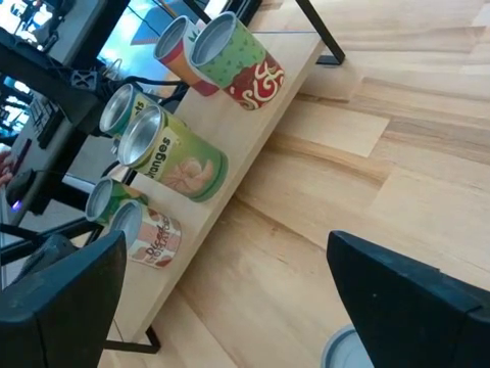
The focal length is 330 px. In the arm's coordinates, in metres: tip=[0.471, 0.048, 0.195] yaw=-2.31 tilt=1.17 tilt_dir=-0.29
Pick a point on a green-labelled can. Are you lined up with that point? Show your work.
Green-labelled can: at (111, 193)
Going straight down, the gripper lands at: (428, 334)
Offset right in the picture ≈ -0.260 m
Offset up in the picture ≈ 0.186 m
Picture right, in the arm's axes = (cos(yaw), sin(yaw)) = (cos(-2.31), sin(-2.31)) = (-0.674, -0.739)
Picture up, in the arm's axes = (-sin(yaw), cos(yaw)) = (0.739, -0.674)
Move = offset right × picture right + offset up × picture up = -0.260 × (-0.674, -0.739) + 0.186 × (0.739, -0.674) = (0.313, 0.067) m
Target = tip + move = (0.471, 0.048) + (0.313, 0.067) = (0.784, 0.115) m
Length of the move = √(0.313² + 0.067²) = 0.320 m
Lined up (within 0.02 m)? 0.320 ≥ 0.02, so no
